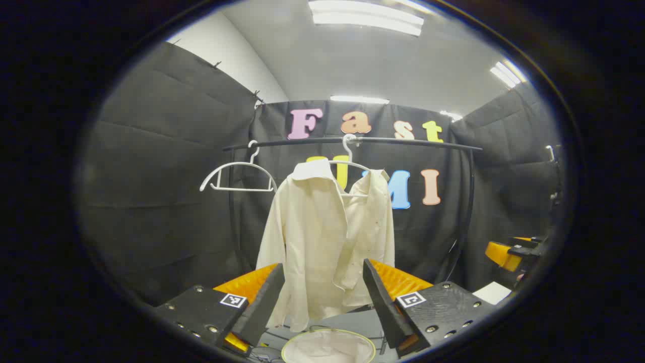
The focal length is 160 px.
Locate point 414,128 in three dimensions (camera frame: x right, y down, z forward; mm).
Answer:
(645, -441, 921)

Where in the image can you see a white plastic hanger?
(349,162)

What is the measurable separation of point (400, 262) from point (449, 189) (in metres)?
0.644

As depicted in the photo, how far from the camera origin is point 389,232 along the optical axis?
0.471 meters

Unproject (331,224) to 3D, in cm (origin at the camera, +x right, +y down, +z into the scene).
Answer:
(2.3, 10.3, 35.7)

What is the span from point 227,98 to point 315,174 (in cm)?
117.1

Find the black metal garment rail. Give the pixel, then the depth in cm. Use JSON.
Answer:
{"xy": [353, 141], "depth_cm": 44.5}

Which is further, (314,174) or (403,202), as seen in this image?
(403,202)

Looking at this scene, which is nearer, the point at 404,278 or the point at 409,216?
the point at 404,278

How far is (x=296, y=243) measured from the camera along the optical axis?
34.5cm

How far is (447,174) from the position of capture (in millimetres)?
838

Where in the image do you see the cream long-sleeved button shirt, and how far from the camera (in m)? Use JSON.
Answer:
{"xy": [327, 236], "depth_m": 0.366}

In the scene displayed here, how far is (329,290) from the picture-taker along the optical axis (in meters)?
0.378

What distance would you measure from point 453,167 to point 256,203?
56.14 inches

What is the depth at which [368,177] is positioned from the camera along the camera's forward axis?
1.612 ft

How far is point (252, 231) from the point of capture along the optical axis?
1.101 metres

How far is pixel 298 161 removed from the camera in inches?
44.72

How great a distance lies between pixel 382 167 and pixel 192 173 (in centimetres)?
118.1

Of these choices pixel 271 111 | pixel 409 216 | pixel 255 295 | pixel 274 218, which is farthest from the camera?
pixel 271 111

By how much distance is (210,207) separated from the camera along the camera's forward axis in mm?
873
